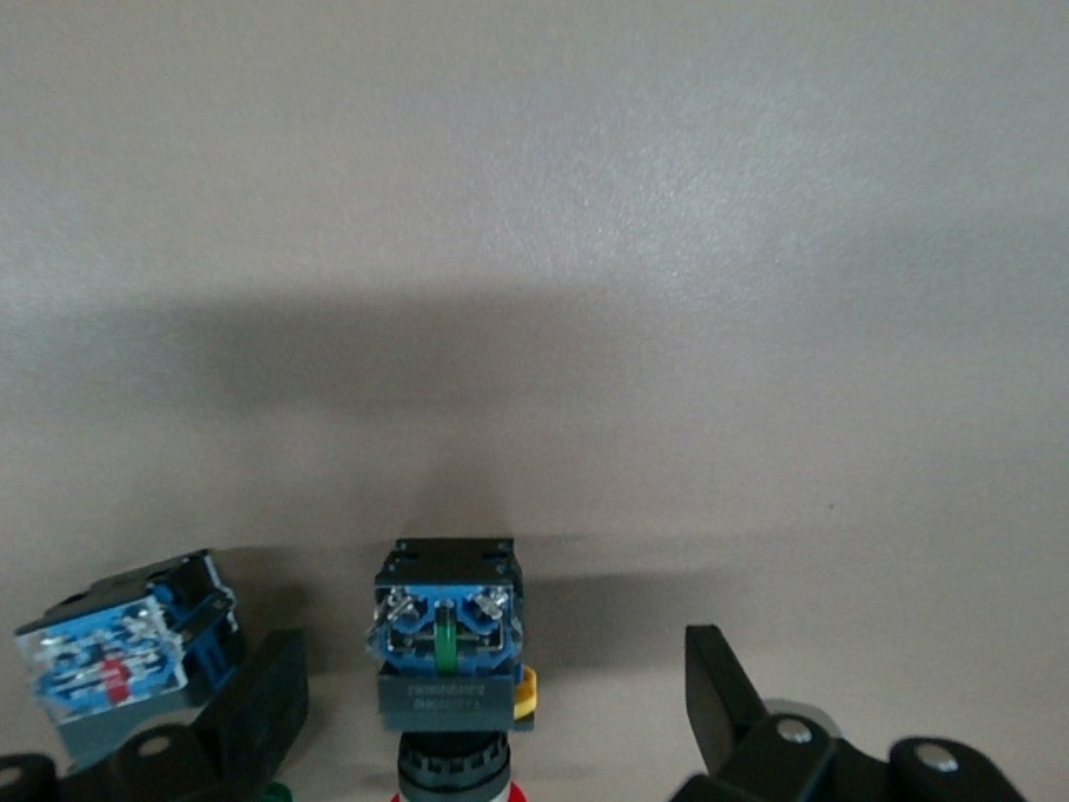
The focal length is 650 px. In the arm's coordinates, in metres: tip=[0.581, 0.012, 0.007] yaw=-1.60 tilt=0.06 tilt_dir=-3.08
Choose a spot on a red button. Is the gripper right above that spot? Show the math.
Red button: pixel (448, 670)
Going straight down, the gripper lands at: (495, 638)
Gap right in the image ~ -0.011 m
Gap up in the image ~ -0.001 m
Image right, in the arm's axes = (cos(yaw), sin(yaw)) = (cos(-1.60), sin(-1.60)) = (-0.029, -1.000)
Image up, in the arm's axes = (-sin(yaw), cos(yaw)) = (1.000, -0.029)
Move = gap right * image right + gap up * image up = -0.011 * (-0.029, -1.000) + (-0.001) * (1.000, -0.029) = (-0.001, 0.011) m
Goal = tip + move = (0.581, 0.012) + (-0.001, 0.011) = (0.580, 0.023) m
Length of the move = sqrt((-0.001)**2 + 0.011**2) = 0.011 m
Lined up (within 0.02 m)? 0.011 < 0.02, so yes
